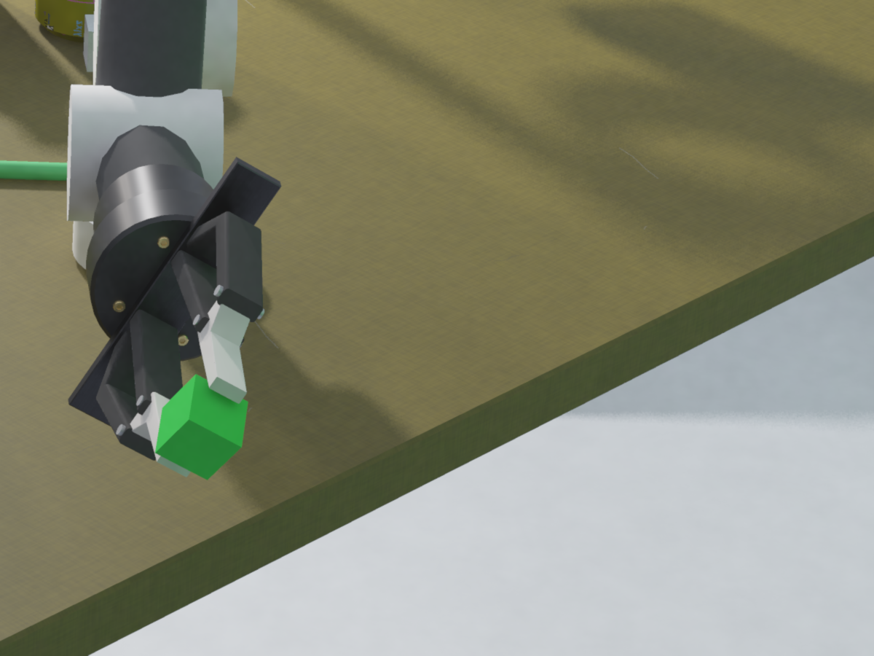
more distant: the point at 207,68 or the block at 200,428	The point at 207,68
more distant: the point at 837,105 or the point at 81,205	The point at 837,105
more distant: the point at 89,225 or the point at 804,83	The point at 804,83
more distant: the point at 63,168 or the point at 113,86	The point at 63,168
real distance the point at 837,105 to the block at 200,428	78 centimeters
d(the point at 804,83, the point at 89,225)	51 centimeters
